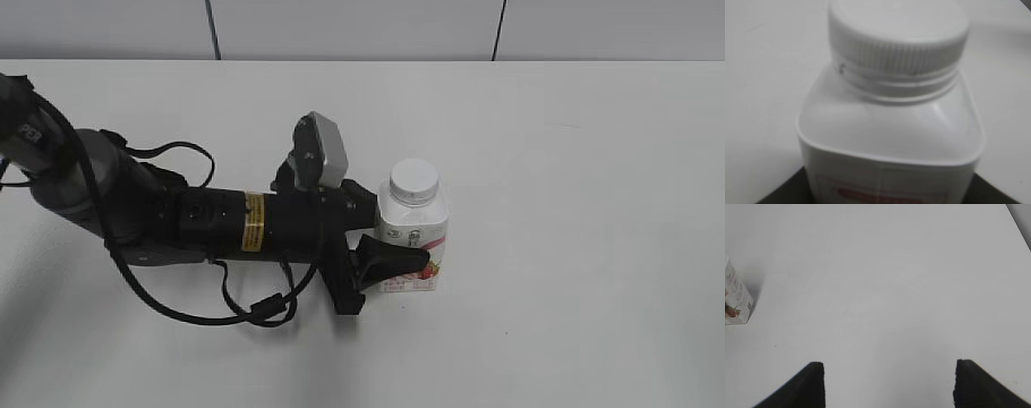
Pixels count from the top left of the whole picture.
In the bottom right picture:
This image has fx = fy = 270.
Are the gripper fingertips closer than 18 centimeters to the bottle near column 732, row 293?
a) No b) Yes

a

